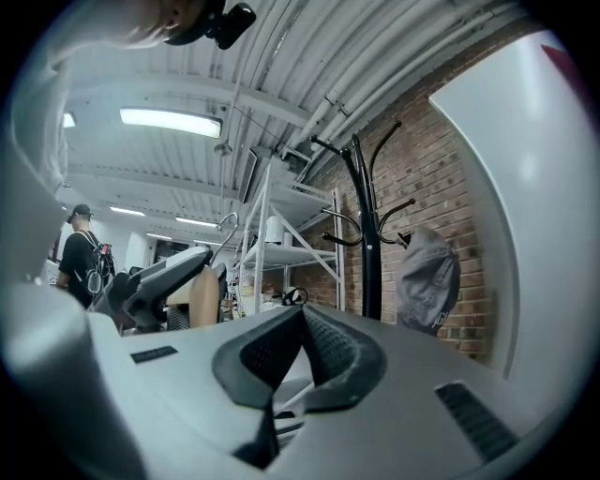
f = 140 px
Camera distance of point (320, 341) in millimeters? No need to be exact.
80 mm
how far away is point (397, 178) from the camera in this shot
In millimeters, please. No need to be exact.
761 mm
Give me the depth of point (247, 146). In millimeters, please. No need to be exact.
1677 mm
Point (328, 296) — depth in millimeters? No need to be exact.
1179 mm
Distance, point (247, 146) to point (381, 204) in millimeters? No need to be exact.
1828 mm
